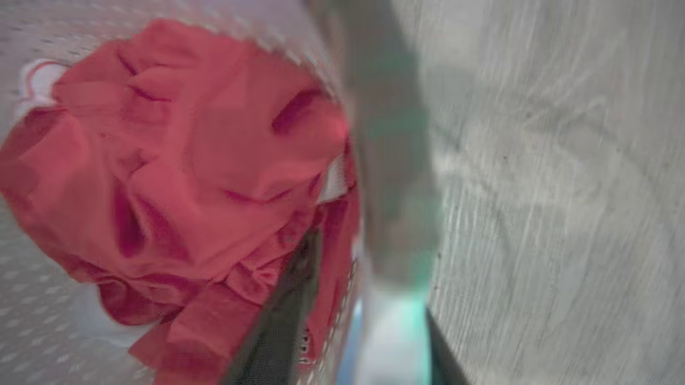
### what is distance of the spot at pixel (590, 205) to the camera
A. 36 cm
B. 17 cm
B

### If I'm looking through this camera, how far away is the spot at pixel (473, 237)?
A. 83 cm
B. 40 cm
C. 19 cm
C

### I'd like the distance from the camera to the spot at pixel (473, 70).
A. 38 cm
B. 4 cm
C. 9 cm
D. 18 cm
D

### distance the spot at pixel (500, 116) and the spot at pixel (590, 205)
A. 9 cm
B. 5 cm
A

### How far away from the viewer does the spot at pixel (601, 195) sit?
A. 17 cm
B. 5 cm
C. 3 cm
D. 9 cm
A

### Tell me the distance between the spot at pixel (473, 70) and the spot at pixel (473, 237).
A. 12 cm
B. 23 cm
A

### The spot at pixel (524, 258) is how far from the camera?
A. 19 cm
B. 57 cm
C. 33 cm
A

